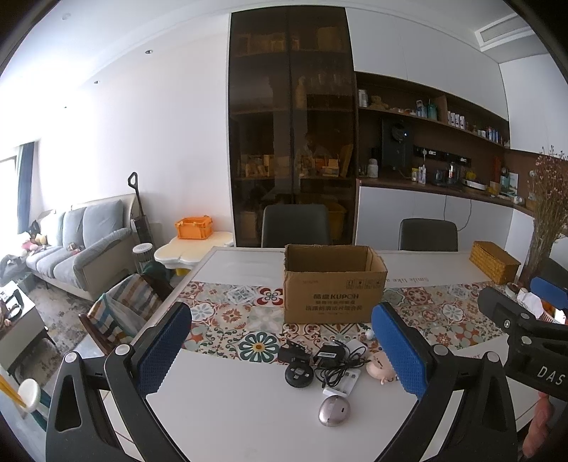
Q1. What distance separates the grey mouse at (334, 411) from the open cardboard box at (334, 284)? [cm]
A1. 26.0

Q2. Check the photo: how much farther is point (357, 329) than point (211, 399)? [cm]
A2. 16.8

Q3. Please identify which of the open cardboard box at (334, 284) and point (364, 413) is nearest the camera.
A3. point (364, 413)

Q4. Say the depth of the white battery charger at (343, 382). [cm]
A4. 33.7

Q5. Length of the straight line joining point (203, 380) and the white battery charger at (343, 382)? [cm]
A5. 27.0

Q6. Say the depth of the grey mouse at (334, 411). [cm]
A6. 26.3

